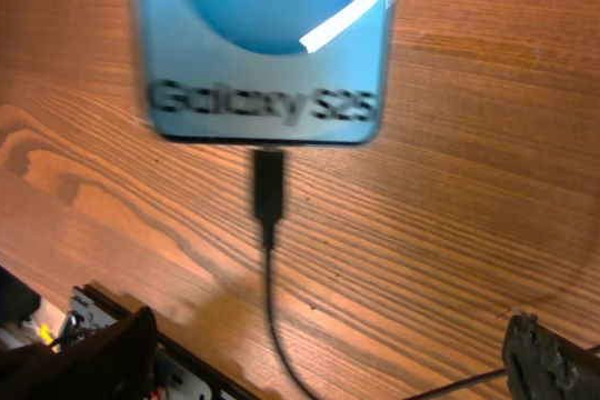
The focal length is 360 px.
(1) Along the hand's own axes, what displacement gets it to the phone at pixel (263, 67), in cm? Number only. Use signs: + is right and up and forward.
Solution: (-1.8, 6.3, 2.9)
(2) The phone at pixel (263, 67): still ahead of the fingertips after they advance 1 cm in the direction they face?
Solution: Yes
